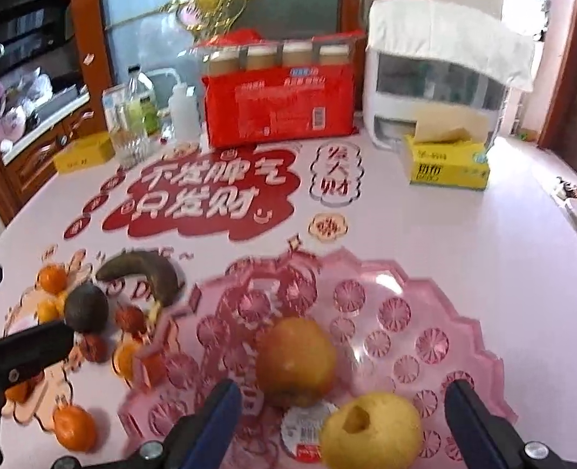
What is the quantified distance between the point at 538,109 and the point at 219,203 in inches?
130.11

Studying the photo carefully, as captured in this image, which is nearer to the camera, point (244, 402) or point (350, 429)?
point (350, 429)

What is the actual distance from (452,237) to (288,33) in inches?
22.84

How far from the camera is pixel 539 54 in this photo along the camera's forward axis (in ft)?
6.98

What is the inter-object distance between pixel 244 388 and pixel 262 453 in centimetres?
6.1

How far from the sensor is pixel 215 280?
10.76 inches

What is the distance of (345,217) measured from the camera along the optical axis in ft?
1.44

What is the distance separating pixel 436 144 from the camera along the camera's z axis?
486mm

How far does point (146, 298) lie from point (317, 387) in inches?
9.54

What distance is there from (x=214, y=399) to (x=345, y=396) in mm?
189

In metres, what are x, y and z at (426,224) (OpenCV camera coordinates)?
(0.184, -0.018, 0.418)

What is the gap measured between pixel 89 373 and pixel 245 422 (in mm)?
188

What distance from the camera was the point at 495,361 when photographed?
0.612ft

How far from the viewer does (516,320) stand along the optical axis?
0.936 feet

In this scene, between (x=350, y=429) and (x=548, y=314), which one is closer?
(x=350, y=429)

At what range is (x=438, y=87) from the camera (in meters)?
0.50

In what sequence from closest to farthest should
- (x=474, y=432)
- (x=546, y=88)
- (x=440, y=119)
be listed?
1. (x=474, y=432)
2. (x=440, y=119)
3. (x=546, y=88)

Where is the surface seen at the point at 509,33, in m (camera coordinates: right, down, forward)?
(0.347, -0.374, 0.397)

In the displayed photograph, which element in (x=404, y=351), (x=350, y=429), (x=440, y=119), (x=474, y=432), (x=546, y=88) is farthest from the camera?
(x=546, y=88)

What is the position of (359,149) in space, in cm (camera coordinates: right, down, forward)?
(12.7, -16.1, 59.5)

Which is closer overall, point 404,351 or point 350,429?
point 350,429

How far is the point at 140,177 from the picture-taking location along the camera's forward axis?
1.960ft

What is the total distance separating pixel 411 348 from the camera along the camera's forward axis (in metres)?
0.24
